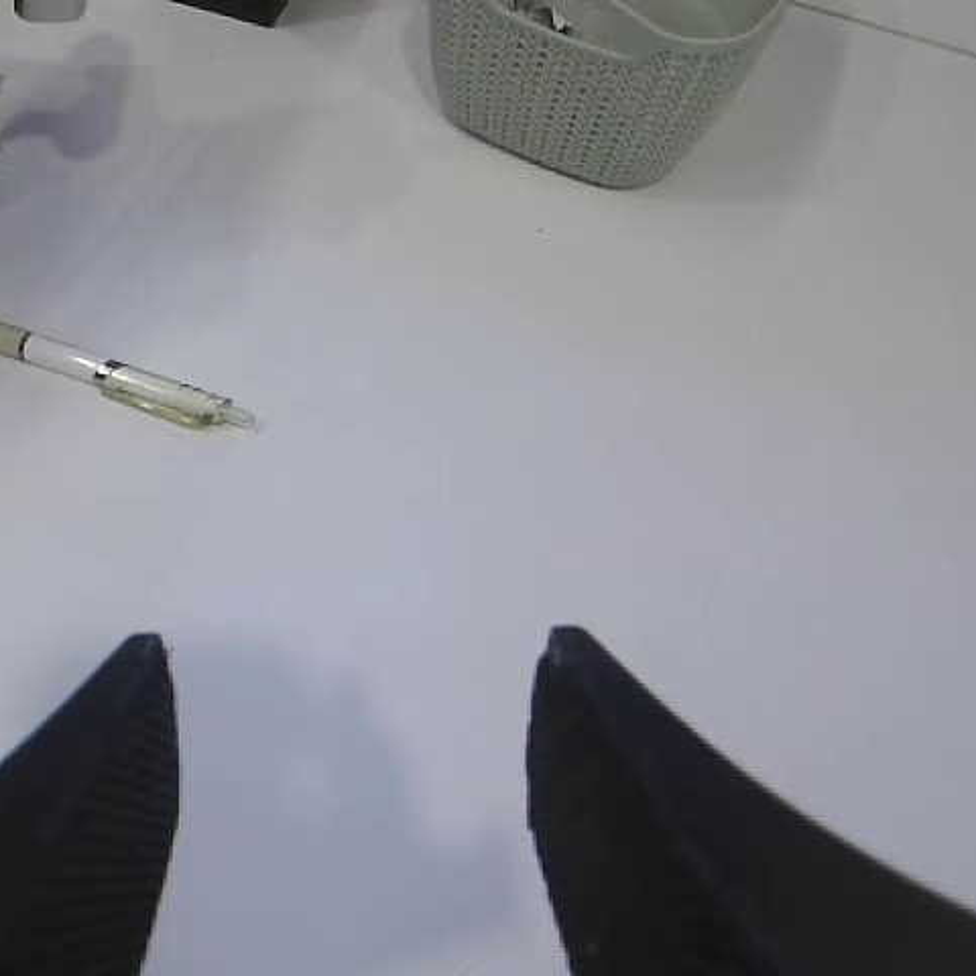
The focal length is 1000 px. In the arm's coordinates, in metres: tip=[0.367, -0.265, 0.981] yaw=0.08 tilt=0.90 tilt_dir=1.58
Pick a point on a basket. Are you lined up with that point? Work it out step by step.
Basket: pixel (602, 90)
Going straight down, the gripper lands at: (285, 841)
Gap right in the picture ~ 0.131 m
Gap up in the picture ~ 0.296 m
Picture right, in the arm's axes = (cos(yaw), sin(yaw)) = (cos(0.08), sin(0.08)) = (0.997, 0.080)
Picture up, in the arm's axes = (-sin(yaw), cos(yaw)) = (-0.080, 0.997)
Move = gap right * picture right + gap up * picture up = 0.131 * (0.997, 0.080) + 0.296 * (-0.080, 0.997) = (0.107, 0.306) m
Target = tip + move = (0.367, -0.265) + (0.107, 0.306) = (0.474, 0.041) m
Length of the move = sqrt(0.107**2 + 0.306**2) = 0.324 m
Lined up (within 0.02 m)? 0.324 >= 0.02, so no
